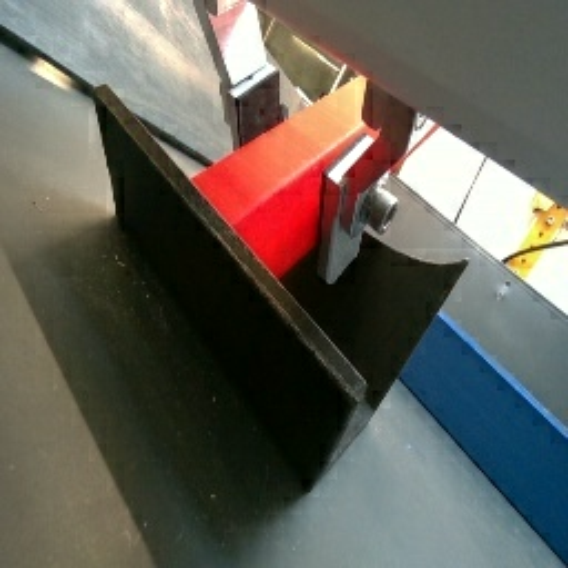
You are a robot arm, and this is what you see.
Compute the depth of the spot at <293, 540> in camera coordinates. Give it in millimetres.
88

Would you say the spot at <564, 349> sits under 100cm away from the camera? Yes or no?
yes

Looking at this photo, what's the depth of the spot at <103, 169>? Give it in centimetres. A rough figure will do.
18

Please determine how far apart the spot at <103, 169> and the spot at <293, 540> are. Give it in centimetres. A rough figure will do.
16

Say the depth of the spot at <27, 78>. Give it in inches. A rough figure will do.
8

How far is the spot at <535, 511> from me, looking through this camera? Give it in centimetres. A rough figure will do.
23

